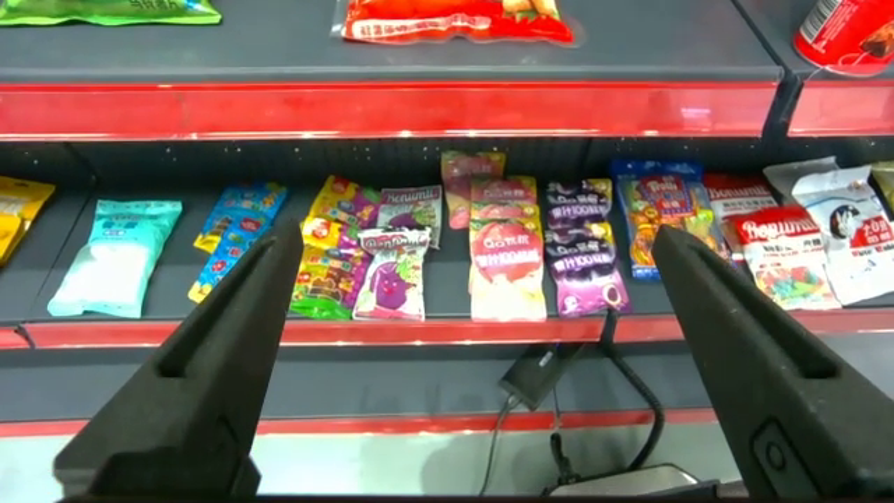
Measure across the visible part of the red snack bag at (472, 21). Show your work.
Physical size ~ 16.6 cm
Opposite edges: (347, 20), (563, 22)
Size in the image = sqrt((563 - 347)**2 + (22 - 20)**2) = 216 px
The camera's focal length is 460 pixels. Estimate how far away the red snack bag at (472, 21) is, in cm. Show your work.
Depth = focal length * physical size / size in the image = 460 * 16.6 / 216 = 35.4 cm
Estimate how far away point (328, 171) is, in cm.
80.1
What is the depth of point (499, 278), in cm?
68.8
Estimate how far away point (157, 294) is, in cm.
69.6
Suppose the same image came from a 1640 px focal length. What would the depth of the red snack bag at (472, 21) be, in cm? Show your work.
Depth = focal length * physical size / size in the image = 1640 * 16.6 / 216 = 126.0 cm
